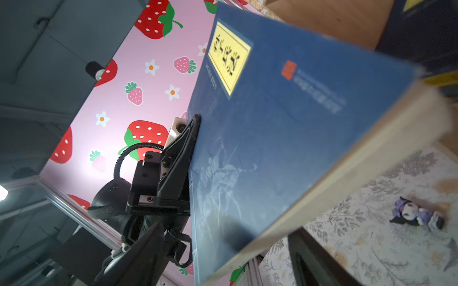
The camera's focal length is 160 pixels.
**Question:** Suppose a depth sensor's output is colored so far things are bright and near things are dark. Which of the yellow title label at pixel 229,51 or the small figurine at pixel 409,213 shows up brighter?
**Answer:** The small figurine

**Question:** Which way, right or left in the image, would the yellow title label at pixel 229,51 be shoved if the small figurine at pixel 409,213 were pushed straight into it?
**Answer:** Left

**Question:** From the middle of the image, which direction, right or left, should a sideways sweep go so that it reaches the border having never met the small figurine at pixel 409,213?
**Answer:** Left

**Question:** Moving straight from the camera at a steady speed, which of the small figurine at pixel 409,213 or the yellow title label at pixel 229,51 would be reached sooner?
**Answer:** The yellow title label

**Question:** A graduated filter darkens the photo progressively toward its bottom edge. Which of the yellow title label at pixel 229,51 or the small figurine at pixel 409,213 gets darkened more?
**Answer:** The small figurine

